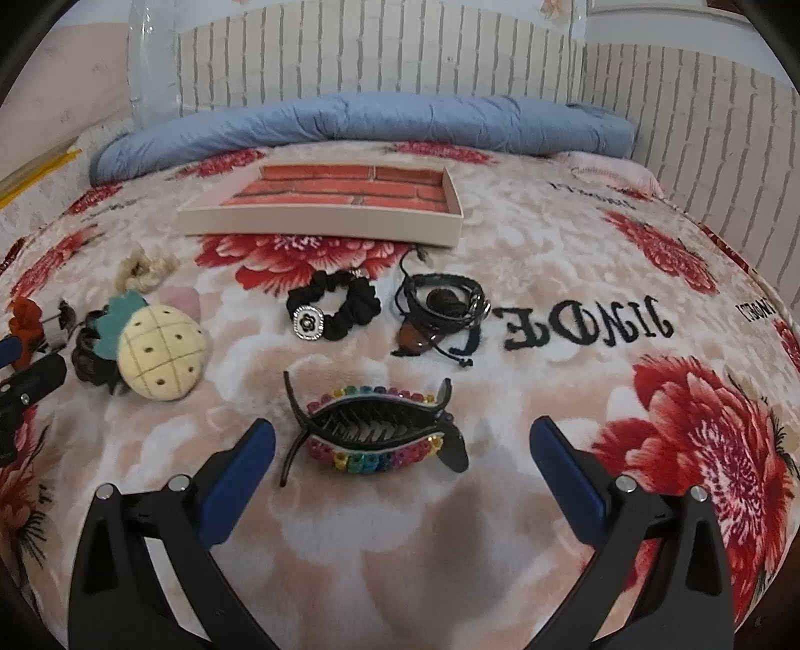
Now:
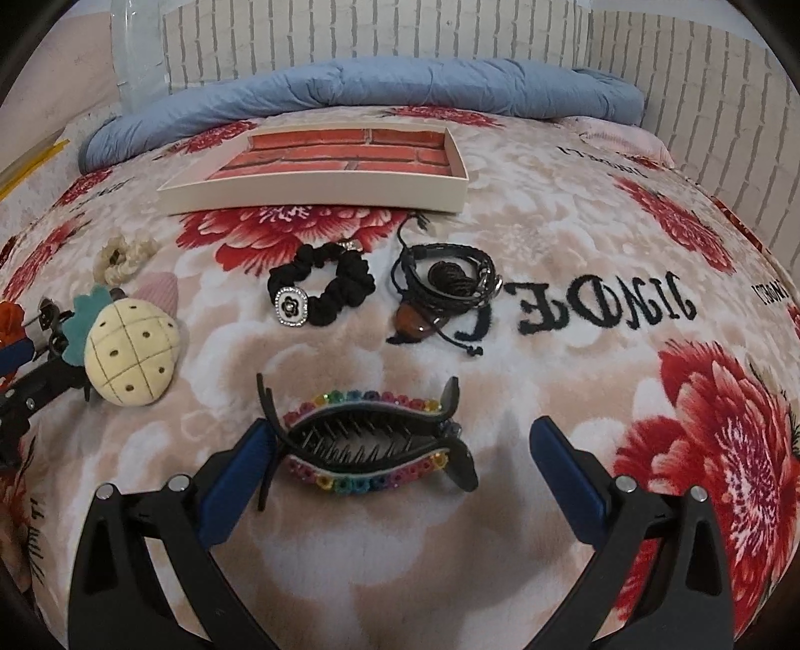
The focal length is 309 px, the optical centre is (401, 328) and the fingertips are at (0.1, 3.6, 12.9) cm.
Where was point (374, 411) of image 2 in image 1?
[382, 402]
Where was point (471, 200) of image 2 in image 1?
[465, 235]
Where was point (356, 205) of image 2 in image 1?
[362, 238]
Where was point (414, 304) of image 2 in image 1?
[414, 324]
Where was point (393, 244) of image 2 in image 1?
[396, 273]
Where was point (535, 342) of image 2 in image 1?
[519, 356]
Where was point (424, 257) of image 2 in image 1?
[423, 284]
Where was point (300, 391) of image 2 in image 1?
[316, 391]
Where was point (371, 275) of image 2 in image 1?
[377, 298]
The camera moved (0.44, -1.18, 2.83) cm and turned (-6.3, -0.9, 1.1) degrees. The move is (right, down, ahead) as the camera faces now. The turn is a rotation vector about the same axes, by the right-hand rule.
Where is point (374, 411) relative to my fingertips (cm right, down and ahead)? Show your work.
Match in image 1: (382, 402)
Lens distortion: small
Corrected for the turn = (382, 402) rotated by (6.3, 0.9, -1.1) degrees = (388, 367)
Disparity in y = 367 - 411 = -44 px
Pixels from centre = 367 - 328 = 39 px
Depth = (focal length * move down - pixels from centre * move ahead) / disparity = (309 * (-1.18) - 39 * 2.83) / (-44) = (-364.62 - 110.37) / (-44) = -474.99 / (-44) = 10.8 cm
Right of the camera = (x - centre x) * depth / focal length = (374 - 401) * 10.8 / 309 = -0.9 cm
Down from the camera = (y - centre y) * depth / focal length = (411 - 328) * 10.8 / 309 = 2.9 cm
From the fingertips = (right, down, depth) - fingertips = (-0.9, 2.9, 10.8) - (0.1, 3.6, 12.9) = (-1.0, -0.7, -2.1) cm
Would the fingertips close on that exact spot? maybe
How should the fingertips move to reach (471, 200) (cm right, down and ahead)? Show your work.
Match in image 1: (465, 235)
Lens distortion: small
Corrected for the turn = (465, 235) rotated by (6.3, 0.9, -1.1) degrees = (471, 195)
Disparity in y = 195 - 200 = -5 px, too small to triangulate
Depth ~ 28.5 cm
Right of the camera ~ 7.1 cm
Down from the camera ~ -12.8 cm
From the fingertips = (right, down, depth) - fingertips = (7.1, -12.8, 28.5) - (0.1, 3.6, 12.9) = (7.0, -16.4, 15.6) cm
Would the fingertips close on that exact spot? no
